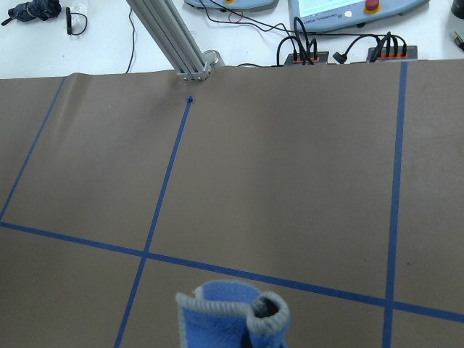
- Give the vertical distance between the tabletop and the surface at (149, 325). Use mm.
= 0
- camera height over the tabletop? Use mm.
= 520
